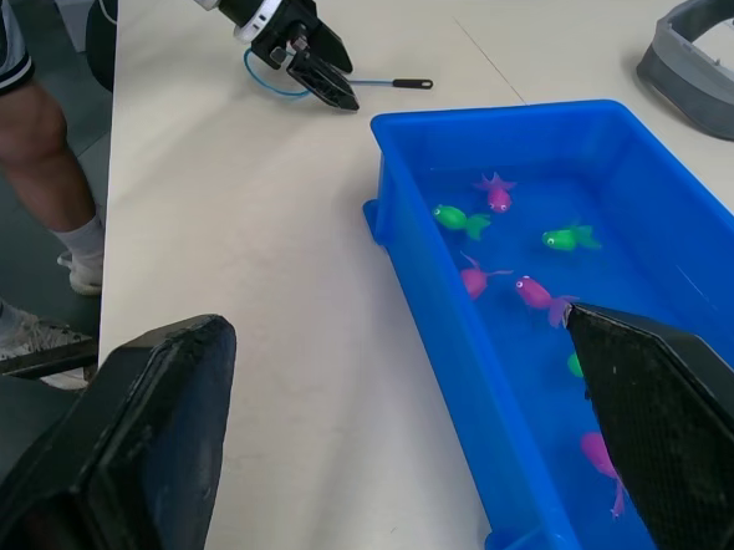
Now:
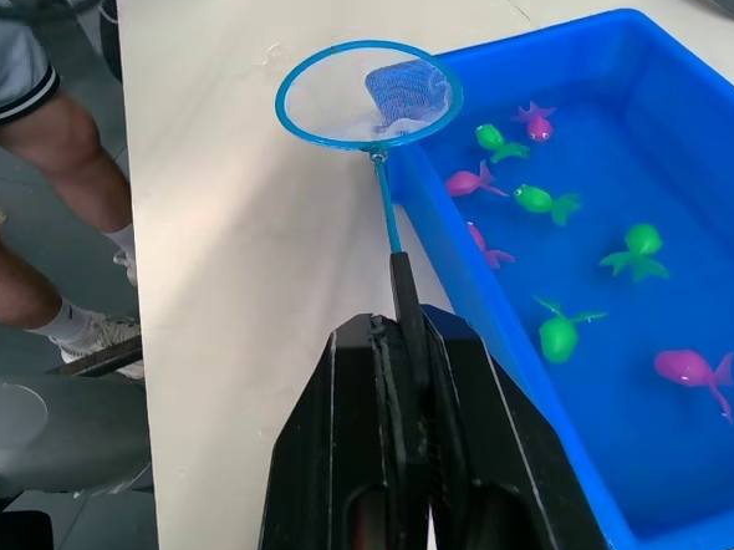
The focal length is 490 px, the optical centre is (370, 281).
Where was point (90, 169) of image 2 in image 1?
[51, 164]
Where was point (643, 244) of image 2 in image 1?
hidden
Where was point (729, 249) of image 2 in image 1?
hidden
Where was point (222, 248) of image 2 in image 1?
[196, 266]
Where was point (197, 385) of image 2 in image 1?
hidden
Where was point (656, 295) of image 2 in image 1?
hidden
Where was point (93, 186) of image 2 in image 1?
[52, 181]
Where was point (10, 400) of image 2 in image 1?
out of view
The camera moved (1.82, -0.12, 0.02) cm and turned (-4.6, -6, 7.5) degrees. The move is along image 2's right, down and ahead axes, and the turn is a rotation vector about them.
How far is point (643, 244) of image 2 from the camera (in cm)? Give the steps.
Same point in image 1: hidden, so can't triangulate
Depth by eye ≈ 26.6 cm
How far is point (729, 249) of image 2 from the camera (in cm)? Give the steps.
Same point in image 1: hidden, so can't triangulate
Depth by eye ≈ 27.6 cm
